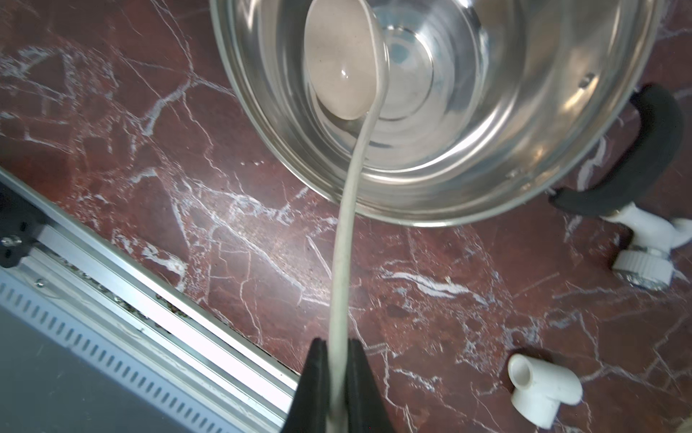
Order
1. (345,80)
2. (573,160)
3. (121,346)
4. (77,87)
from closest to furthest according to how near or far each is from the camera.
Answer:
(573,160), (345,80), (77,87), (121,346)

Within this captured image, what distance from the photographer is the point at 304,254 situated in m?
0.281

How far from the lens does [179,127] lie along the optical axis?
0.866ft

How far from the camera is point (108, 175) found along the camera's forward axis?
0.887 feet

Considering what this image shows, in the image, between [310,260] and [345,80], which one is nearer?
[345,80]

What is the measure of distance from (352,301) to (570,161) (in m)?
0.227

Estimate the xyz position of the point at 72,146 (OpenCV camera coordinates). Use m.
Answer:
(-0.295, -0.068, 0.266)

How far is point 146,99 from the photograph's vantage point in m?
0.260

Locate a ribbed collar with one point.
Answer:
[644, 262]

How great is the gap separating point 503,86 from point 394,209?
16.4cm

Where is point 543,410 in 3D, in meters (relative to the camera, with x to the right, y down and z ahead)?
(0.222, 0.200, 0.264)

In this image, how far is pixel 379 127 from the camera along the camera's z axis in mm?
262

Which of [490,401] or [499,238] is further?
[490,401]

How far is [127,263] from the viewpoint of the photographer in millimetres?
282

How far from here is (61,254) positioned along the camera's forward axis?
280mm

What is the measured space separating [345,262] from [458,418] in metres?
0.343

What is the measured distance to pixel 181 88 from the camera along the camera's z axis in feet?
0.850

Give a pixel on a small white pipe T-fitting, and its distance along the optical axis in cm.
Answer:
(542, 390), 26.2 cm

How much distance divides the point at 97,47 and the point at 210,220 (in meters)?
0.202
